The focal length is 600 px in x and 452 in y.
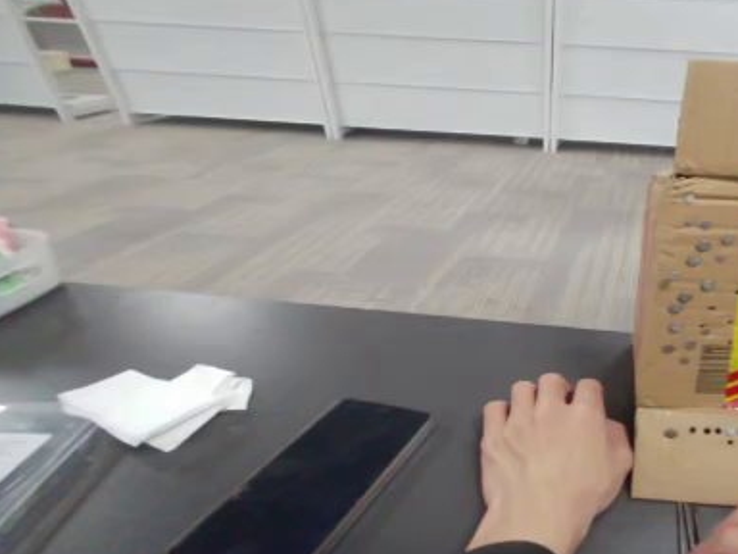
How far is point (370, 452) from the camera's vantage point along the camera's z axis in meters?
0.416

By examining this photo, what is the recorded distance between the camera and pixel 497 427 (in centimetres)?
38.8

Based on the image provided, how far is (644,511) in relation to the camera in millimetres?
330

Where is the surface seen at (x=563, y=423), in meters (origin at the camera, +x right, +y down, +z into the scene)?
(0.117, 0.121, 0.353)

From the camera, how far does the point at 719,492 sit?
1.049 ft

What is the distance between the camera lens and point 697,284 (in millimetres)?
329

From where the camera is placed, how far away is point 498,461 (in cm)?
36.3

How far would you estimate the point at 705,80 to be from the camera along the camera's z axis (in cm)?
28.9

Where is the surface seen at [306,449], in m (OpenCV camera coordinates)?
(-0.037, 0.155, 0.436)

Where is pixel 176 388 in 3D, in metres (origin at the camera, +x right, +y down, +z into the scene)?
(-0.131, 0.111, 0.513)

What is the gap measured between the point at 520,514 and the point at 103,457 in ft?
0.991

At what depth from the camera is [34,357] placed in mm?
675

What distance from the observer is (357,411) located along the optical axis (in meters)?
0.461
